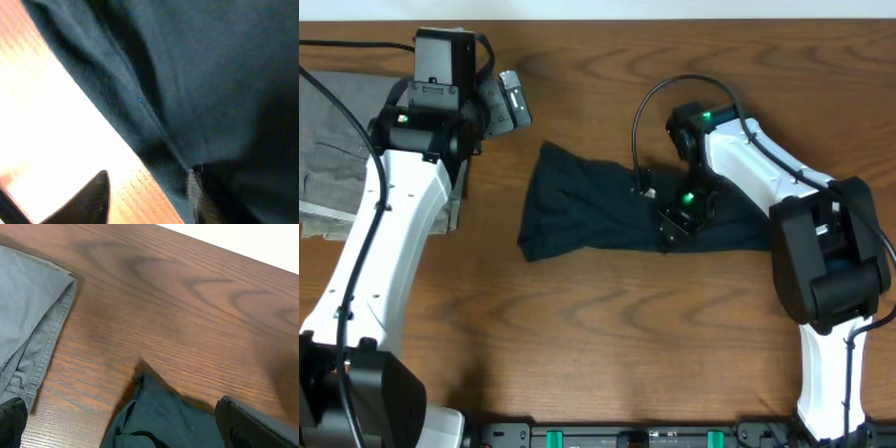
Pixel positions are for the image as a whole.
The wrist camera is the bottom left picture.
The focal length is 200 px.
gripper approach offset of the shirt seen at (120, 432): 0.126m
